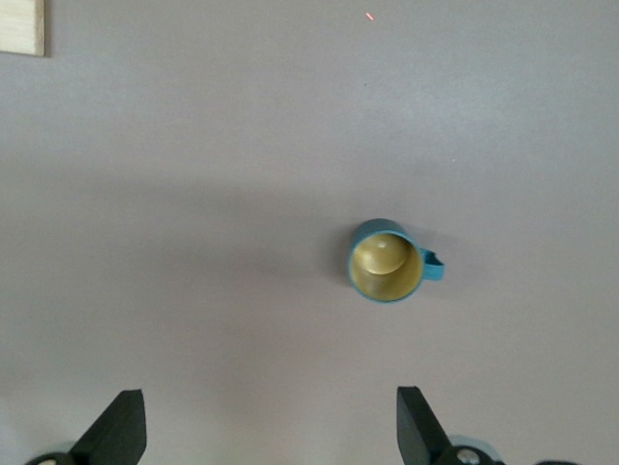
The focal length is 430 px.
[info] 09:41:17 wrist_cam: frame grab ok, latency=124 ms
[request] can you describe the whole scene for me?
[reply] it's a view looking down at a mostly bare, pale grey surface with a blue mug on it, its handle pointing right. the open black fingers of a gripper come in from the bottom, and the corner of something light and wooden-looking pokes in at the top left. there's also a tiny orange-red speck near the top.
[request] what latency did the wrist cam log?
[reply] the wrist cam logged a latency of 124 ms.
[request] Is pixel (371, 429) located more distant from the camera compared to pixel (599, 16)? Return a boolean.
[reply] True
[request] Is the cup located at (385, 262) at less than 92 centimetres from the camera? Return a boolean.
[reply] True
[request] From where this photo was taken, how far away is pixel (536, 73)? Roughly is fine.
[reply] 49 centimetres.
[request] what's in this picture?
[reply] a blue mug with a yellowish inside sits on a plain grey-white surface, with two dark gripper fingers at the bottom edge.
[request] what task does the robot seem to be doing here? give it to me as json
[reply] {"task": "probably reaching for the mug to pick it up", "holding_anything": false}
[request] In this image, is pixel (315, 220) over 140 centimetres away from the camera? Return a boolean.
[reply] False
